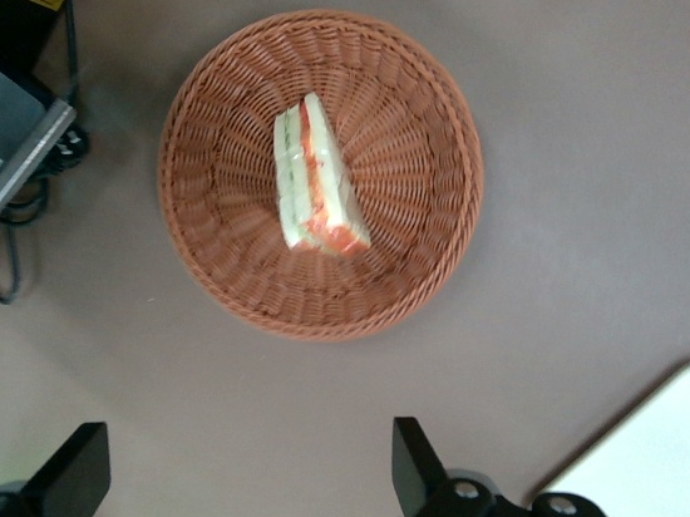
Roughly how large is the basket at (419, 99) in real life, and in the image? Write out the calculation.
Physical span ≈ 29.0 cm
Edges: (321, 10), (321, 339)
Apparent span = 339 - 10 = 329 px
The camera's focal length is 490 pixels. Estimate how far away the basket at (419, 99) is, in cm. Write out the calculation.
Distance from the camera = focal length × physical span / apparent span = 490 × 29.0 / 329 = 43.2 cm
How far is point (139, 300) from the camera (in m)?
0.543
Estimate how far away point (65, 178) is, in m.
0.522
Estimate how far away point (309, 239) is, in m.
0.373
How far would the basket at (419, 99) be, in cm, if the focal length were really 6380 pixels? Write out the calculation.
Distance from the camera = focal length × physical span / apparent span = 6380 × 29.0 / 329 = 562.4 cm
